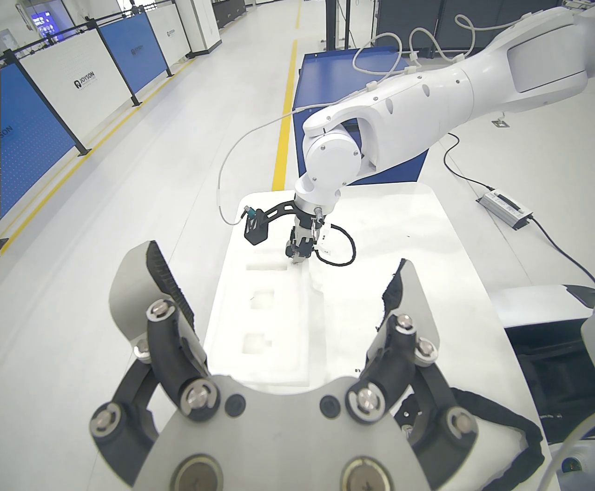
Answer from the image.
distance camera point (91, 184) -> About 2150 mm.
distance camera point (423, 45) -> About 2964 mm.
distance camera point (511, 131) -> About 1796 mm.
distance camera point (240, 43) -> About 5017 mm.
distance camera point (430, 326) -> About 86 mm.
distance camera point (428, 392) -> About 72 mm.
